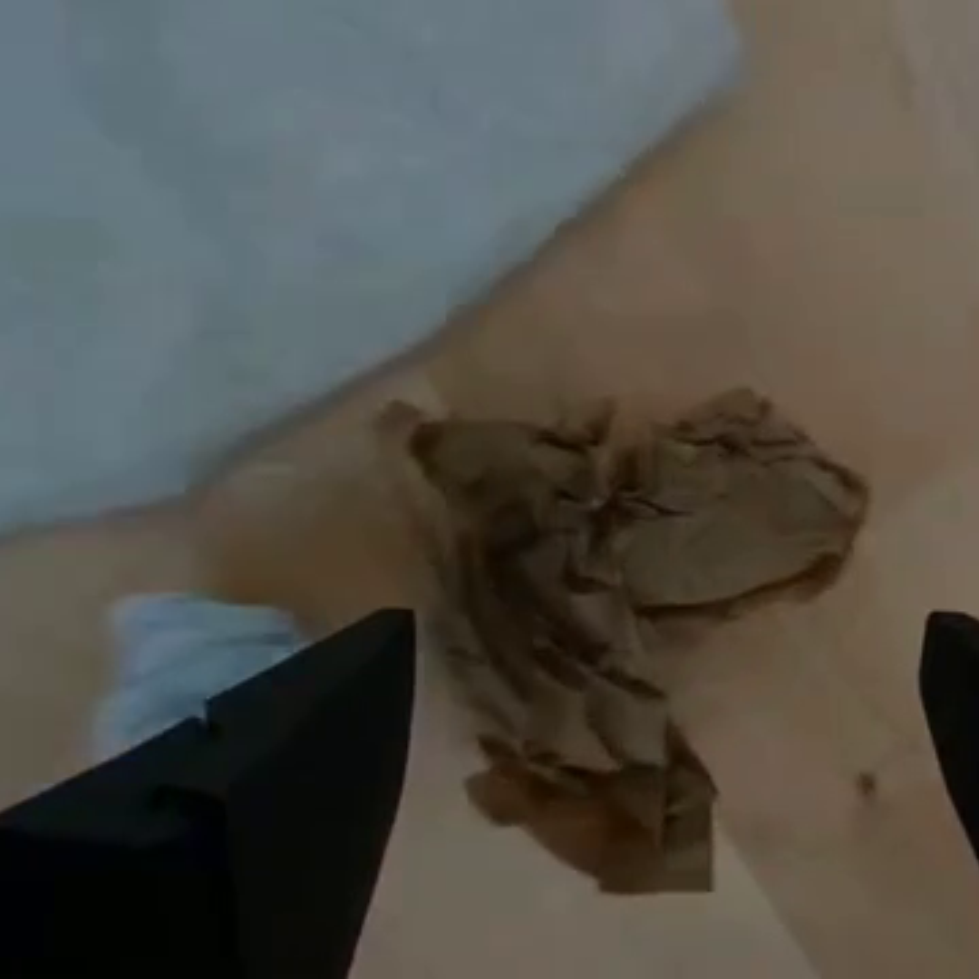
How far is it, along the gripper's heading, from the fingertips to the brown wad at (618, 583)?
approximately 14 mm
